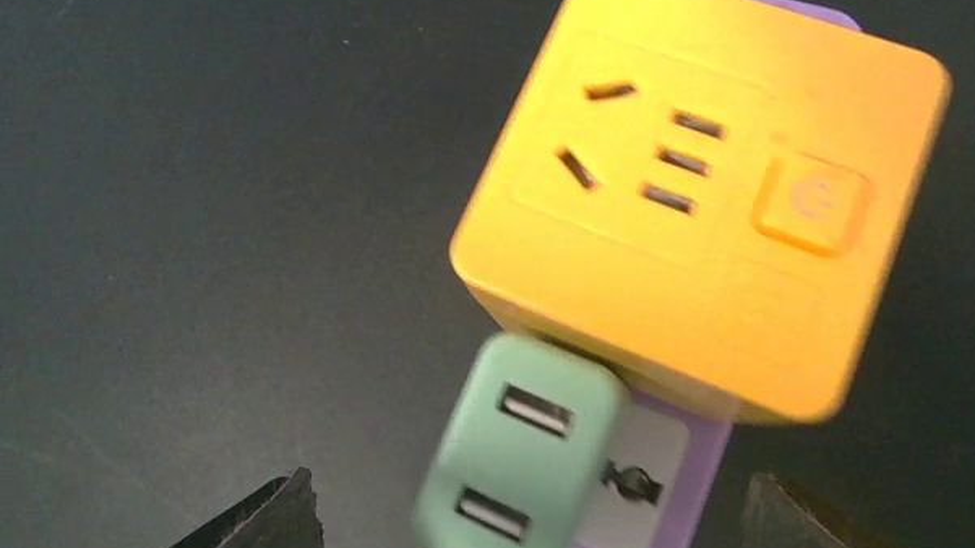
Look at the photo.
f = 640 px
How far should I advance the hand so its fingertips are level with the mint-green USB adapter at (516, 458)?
Approximately 0.010 m
